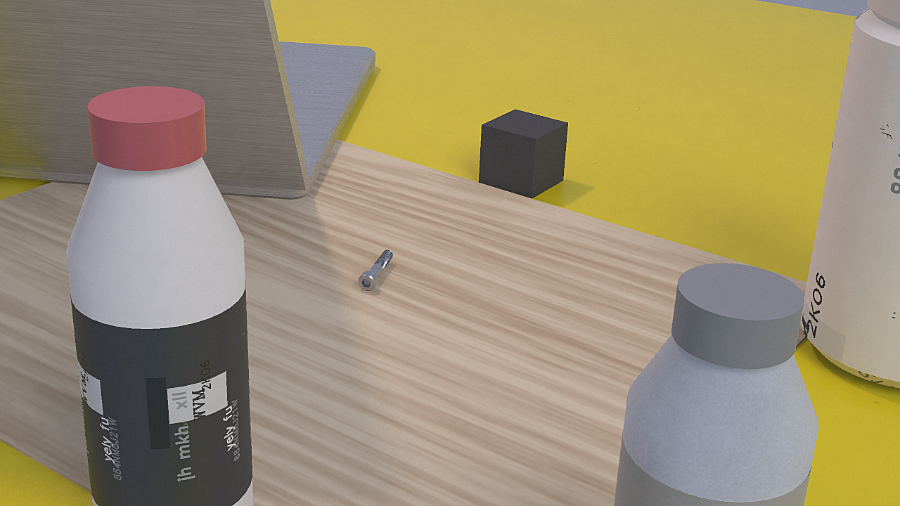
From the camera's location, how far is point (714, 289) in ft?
0.975

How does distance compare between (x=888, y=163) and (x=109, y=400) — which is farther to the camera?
(x=888, y=163)

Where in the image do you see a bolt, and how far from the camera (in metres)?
[375,271], 0.529 metres

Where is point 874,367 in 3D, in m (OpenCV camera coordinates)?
(0.160, 0.043, 0.464)

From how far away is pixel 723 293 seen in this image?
29.5 centimetres

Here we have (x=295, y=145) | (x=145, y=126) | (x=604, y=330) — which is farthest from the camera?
(x=295, y=145)

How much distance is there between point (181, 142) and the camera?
12.54 inches

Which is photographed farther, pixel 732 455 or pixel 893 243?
pixel 893 243

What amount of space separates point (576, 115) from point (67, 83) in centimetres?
31.7

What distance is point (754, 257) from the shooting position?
22.61 inches

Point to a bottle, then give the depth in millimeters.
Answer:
(722,398), 291 millimeters

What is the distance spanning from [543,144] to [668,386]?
33.4 centimetres

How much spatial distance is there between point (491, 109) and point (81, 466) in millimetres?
409

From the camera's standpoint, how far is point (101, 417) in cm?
34.3

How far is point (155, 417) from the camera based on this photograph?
13.33 inches

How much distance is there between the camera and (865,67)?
17.22 inches

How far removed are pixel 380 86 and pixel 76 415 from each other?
15.71 inches

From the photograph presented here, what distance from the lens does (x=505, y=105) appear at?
76.1 centimetres

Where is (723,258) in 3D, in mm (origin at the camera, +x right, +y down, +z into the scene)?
(126, 2, 569)
